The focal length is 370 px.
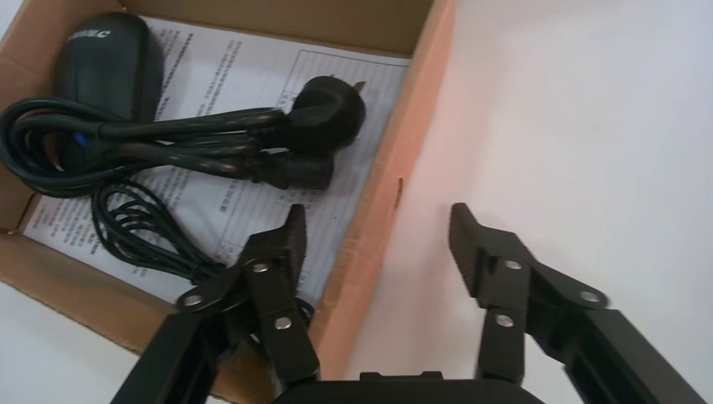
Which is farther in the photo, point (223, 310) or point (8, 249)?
point (8, 249)

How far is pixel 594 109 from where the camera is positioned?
16.7 centimetres

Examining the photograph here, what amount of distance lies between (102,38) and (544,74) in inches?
9.52

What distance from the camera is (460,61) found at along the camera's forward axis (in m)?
0.19

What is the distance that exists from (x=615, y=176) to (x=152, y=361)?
18.3cm

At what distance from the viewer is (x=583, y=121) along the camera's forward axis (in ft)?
0.55

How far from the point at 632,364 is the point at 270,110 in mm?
149

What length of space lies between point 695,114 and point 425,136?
115mm

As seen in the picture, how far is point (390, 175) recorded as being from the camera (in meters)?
0.14

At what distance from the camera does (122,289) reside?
0.632ft

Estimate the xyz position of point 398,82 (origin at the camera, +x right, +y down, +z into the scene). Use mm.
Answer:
(21, -64, 190)

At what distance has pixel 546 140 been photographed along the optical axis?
0.17 meters

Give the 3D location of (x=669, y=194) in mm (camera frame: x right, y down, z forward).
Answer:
(132, -5, 154)

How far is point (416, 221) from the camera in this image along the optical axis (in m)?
0.17

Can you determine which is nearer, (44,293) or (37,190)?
(44,293)

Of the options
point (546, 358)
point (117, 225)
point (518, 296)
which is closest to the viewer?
point (518, 296)

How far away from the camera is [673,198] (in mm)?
153

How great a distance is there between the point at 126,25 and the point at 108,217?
0.11 m

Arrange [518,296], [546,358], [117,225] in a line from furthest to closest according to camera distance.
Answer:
[117,225] → [546,358] → [518,296]

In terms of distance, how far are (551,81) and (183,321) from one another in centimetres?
18.2

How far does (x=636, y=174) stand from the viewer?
158 millimetres

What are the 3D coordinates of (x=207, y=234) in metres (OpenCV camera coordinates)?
(-0.082, 0.015, 0.198)

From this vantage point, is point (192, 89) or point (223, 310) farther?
point (192, 89)
